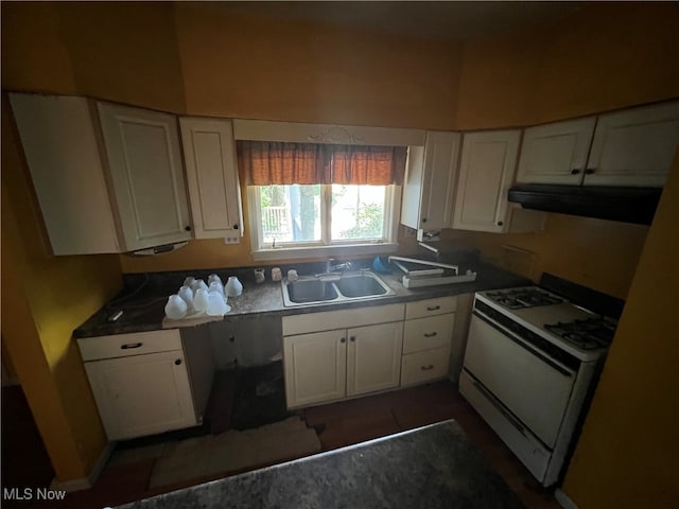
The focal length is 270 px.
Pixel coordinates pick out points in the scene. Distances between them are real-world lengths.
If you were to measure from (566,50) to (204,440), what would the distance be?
3.18 m

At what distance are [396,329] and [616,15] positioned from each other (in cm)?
200

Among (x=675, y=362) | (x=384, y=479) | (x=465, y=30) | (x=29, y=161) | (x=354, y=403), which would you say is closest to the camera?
(x=384, y=479)

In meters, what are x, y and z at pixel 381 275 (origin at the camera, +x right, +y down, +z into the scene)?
(0.34, 0.17, 2.24)

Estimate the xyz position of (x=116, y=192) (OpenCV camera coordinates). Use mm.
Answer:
(-1095, -304, 1338)

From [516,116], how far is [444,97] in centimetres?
48

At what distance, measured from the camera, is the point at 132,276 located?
6.41 feet

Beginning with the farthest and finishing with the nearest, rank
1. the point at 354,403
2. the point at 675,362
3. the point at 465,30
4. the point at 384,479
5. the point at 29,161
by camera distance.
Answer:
the point at 354,403
the point at 465,30
the point at 29,161
the point at 675,362
the point at 384,479

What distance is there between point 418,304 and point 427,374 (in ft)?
2.09

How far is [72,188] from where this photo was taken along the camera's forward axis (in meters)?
1.29

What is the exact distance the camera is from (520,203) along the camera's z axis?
1736 mm

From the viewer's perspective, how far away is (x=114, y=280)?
1830 mm

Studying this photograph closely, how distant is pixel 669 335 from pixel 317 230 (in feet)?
6.43

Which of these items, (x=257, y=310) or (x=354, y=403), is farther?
(x=354, y=403)

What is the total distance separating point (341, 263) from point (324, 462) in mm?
1609

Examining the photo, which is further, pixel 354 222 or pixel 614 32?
pixel 354 222

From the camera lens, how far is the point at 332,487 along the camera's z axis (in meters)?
0.70

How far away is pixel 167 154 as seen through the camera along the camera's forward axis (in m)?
1.54

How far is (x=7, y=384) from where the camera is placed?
2166mm

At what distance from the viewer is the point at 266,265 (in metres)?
2.19

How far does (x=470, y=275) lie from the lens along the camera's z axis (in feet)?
6.69

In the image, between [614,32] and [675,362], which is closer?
[675,362]

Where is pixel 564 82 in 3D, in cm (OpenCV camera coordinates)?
(125, -95, 151)
